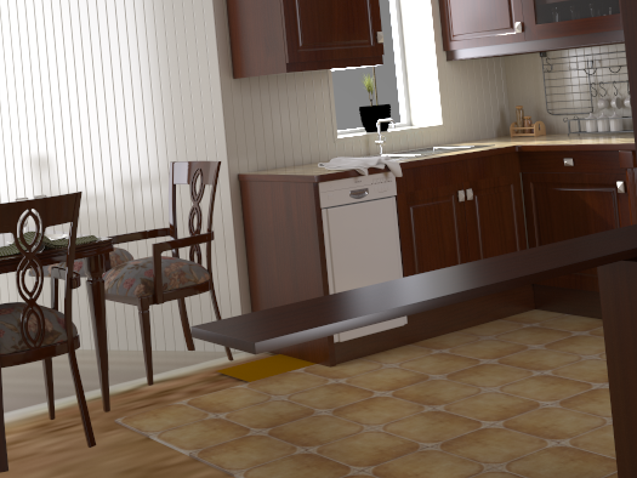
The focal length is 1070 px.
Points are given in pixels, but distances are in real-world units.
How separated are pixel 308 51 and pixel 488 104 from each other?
1637 mm

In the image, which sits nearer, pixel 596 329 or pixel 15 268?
pixel 15 268

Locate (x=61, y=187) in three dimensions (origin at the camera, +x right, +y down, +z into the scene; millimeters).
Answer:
(-1283, -253, 5322)

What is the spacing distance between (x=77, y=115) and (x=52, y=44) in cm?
38

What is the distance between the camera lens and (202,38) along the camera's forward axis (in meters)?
4.91

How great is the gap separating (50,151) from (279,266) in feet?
4.50

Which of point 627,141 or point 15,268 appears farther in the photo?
point 627,141

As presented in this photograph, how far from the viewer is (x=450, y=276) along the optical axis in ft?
6.84

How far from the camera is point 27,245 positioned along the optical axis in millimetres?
3059

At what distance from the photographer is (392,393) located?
4206mm

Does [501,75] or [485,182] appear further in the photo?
[501,75]

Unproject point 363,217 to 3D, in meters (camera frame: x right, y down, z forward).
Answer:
(0.19, -0.09, 4.71)

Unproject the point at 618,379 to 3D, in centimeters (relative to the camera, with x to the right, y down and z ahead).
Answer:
(62, 29, 234)

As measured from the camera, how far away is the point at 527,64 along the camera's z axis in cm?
590

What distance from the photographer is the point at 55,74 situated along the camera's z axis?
17.2 ft

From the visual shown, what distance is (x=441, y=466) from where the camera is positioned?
3.41 m

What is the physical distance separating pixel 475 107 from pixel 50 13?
234cm

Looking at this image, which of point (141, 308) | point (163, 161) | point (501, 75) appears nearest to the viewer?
point (141, 308)

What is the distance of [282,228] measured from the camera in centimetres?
479

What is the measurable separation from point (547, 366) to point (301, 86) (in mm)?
1767

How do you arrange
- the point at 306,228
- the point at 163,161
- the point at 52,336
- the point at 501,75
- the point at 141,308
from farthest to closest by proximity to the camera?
the point at 501,75, the point at 163,161, the point at 306,228, the point at 141,308, the point at 52,336

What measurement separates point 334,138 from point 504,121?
47.4 inches

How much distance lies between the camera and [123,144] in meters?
5.16
